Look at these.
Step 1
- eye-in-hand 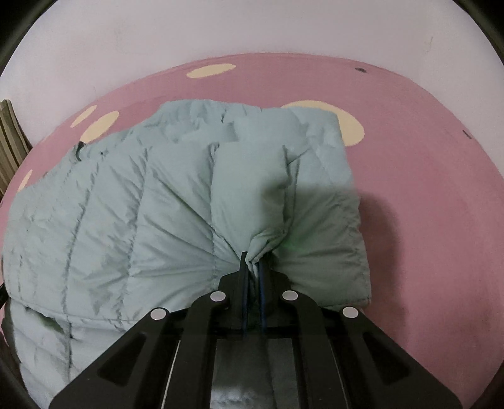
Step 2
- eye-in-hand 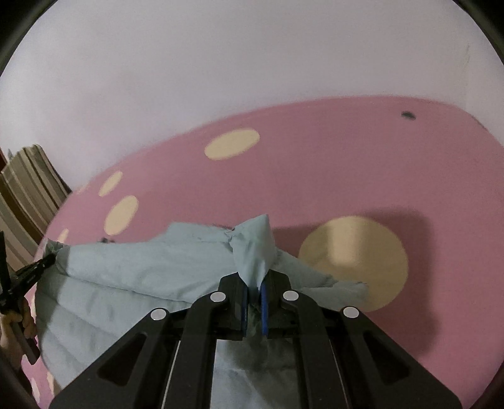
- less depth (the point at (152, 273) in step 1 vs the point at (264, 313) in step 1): point at (264, 313) in step 1
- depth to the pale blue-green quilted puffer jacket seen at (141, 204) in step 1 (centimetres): 12.8
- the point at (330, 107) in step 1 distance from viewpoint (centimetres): 22.5
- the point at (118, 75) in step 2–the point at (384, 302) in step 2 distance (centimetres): 74.1
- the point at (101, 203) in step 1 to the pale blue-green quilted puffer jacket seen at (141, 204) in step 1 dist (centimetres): 5.5
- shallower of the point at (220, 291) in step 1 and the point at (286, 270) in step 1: point at (220, 291) in step 1
